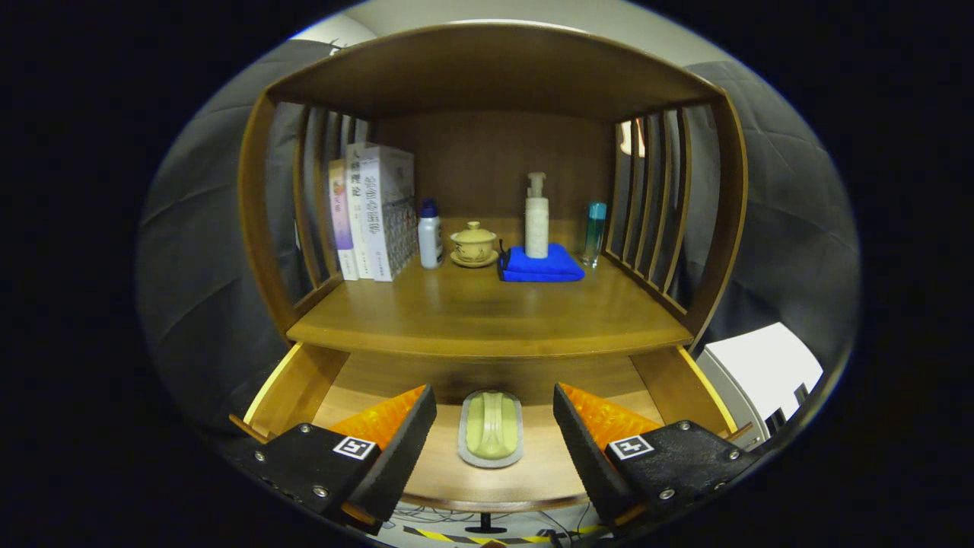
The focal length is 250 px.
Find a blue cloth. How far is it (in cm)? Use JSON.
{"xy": [556, 269], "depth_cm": 40.0}
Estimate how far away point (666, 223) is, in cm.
31.0
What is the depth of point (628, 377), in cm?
32.0
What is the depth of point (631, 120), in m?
0.32
